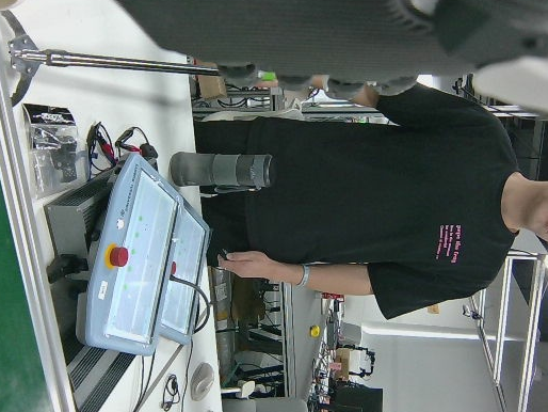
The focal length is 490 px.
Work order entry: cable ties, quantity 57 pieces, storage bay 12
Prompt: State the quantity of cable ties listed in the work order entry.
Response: The work order lists 57 pieces of cable ties.

Prompt: Give me the range from the camera to the standing person at (413,207). In metres, please.
Response: 1.075 metres

Prompt: which one is more distant the point at (492,93) or the point at (428,132)
Response: the point at (428,132)

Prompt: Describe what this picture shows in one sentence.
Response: A sideways view shows a person in a black T-shirt standing at a white table that holds two control pendants with red buttons, a dark cylindrical container and various cables.

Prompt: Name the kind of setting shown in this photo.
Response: A robotics lab or workshop

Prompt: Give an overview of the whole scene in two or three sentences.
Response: The image is rotated, showing a person in a black T-shirt with small pink text standing behind a white work table. On the table are two light blue and grey control pendants, a dark cylindrical container, cables and a clear plastic bag. Part of a dark grey device fills the top edge, and the cluttered room behind has metal frames and equipment.

